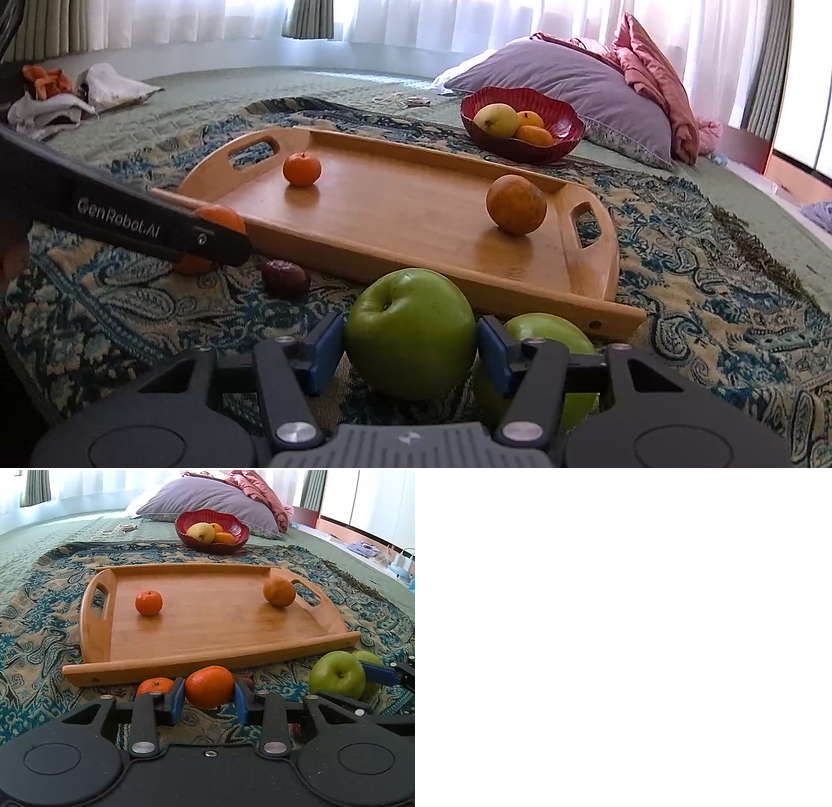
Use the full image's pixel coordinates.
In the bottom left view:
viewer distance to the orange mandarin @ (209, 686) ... 5 inches
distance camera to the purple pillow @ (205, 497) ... 34 inches
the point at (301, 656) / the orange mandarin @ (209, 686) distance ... 6 inches
